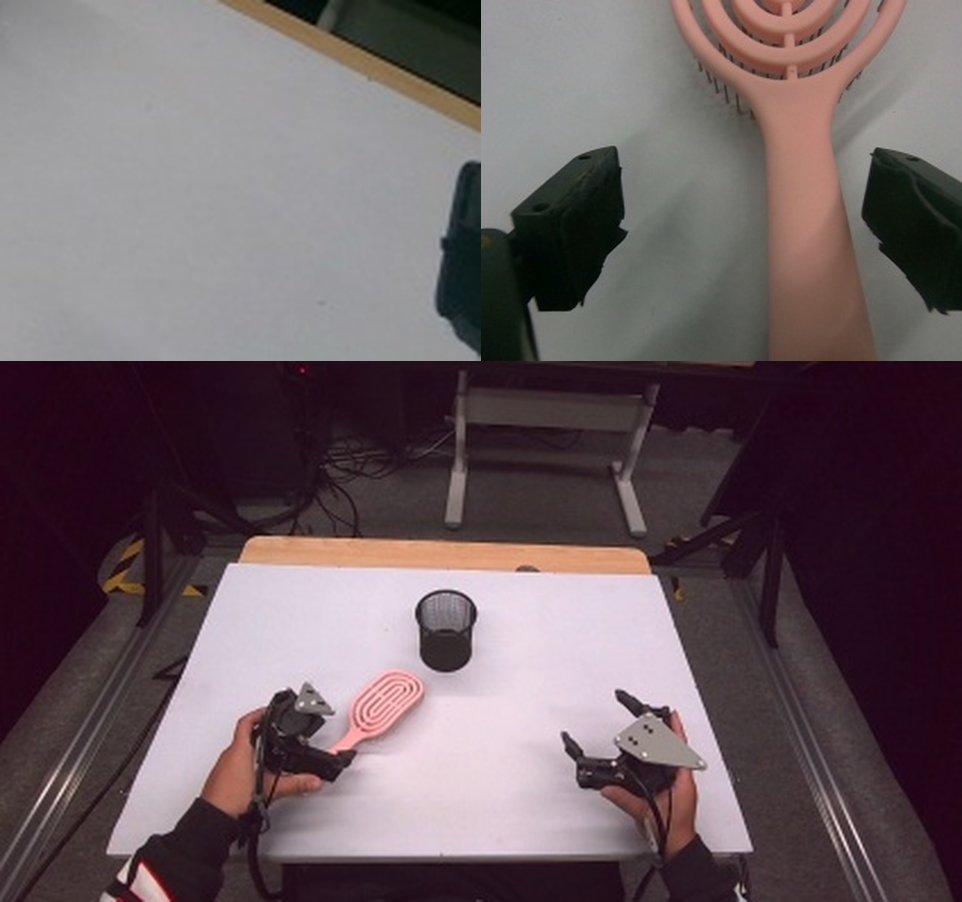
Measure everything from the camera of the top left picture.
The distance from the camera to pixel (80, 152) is 26.4 cm.
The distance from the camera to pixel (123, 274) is 22.3 cm.
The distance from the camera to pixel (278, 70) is 39.9 cm.
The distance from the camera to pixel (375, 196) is 33.0 cm.
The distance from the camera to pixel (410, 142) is 39.0 cm.
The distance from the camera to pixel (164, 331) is 21.2 cm.
